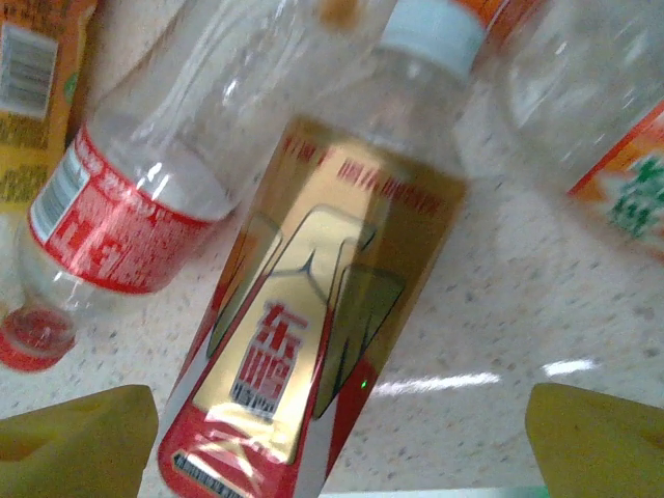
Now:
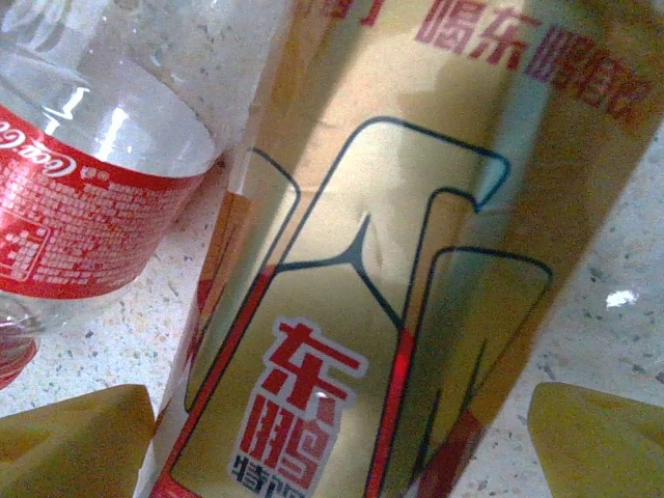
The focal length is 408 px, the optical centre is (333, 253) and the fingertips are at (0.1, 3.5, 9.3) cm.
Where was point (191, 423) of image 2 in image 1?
[209, 366]
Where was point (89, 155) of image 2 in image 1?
[162, 203]
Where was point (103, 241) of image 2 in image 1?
[157, 257]
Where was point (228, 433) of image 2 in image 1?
[232, 369]
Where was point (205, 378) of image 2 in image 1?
[222, 337]
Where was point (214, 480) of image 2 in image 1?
[220, 401]
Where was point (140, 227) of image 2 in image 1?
[180, 250]
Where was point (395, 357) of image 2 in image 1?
[325, 321]
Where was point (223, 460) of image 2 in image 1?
[228, 387]
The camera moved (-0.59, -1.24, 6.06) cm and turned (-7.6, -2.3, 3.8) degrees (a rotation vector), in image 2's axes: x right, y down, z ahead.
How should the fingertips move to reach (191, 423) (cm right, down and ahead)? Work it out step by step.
Same point in image 1: (209, 366)
Lens distortion: small
Corrected for the turn = (209, 366) rotated by (7.6, 2.3, -3.8) degrees = (236, 316)
Disparity in y = 316 - 423 = -107 px
Pixels from centre = 316 - 253 = 63 px
Depth = (focal length · move down - pixels from centre · move ahead) / disparity = (408 · (-1.24) - 63 · 6.06) / (-107) = (-505.92 - 381.78) / (-107) = -887.7 / (-107) = 8.3 cm
Right of the camera = (x - centre x) · depth / focal length = (191 - 333) · 8.3 / 408 = -2.9 cm
Down from the camera = (y - centre y) · depth / focal length = (423 - 253) · 8.3 / 408 = 3.5 cm
From the fingertips = (right, down, depth) - fingertips = (-2.9, 3.5, 8.3) - (0.1, 3.5, 9.3) = (-3.0, 0.0, -1.0) cm
Between the fingers? maybe
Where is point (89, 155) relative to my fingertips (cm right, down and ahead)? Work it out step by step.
Same point in image 1: (162, 203)
Lens distortion: small
Corrected for the turn = (162, 203) rotated by (7.6, 2.3, -3.8) degrees = (172, 159)
Disparity in x = 172 - 89 = 83 px
Pixels from centre = 172 - 333 = -161 px
Depth = (focal length · move right - pixels from centre · move ahead) / disparity = (408 · (-0.59) - (-161) · 6.06) / 83 = (-240.72 - (-975.66)) / 83 = 734.94 / 83 = 8.9 cm
Right of the camera = (x - centre x) · depth / focal length = (89 - 333) · 8.9 / 408 = -5.3 cm
Down from the camera = (y - centre y) · depth / focal length = (155 - 253) · 8.9 / 408 = -2.1 cm
From the fingertips = (right, down, depth) - fingertips = (-5.3, -2.1, 8.9) - (0.1, 3.5, 9.3) = (-5.4, -5.6, -0.4) cm
Between the fingers? no
